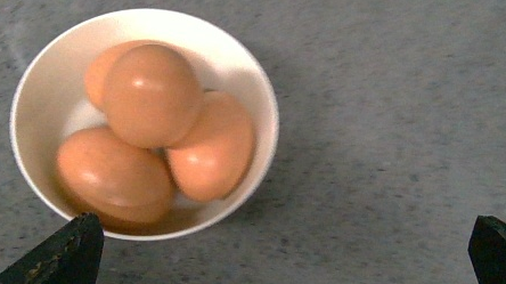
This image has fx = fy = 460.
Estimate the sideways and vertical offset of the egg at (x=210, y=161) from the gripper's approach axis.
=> The alignment correction needed for the egg at (x=210, y=161) in gripper coordinates is 23 millimetres to the left and 49 millimetres down.
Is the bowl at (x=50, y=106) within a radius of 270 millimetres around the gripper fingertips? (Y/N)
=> Y
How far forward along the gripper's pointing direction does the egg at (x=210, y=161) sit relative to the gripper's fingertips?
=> Something like 97 millimetres.
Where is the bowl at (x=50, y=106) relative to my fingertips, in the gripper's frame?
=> It's 101 millimetres to the left, 32 millimetres down and 118 millimetres forward.
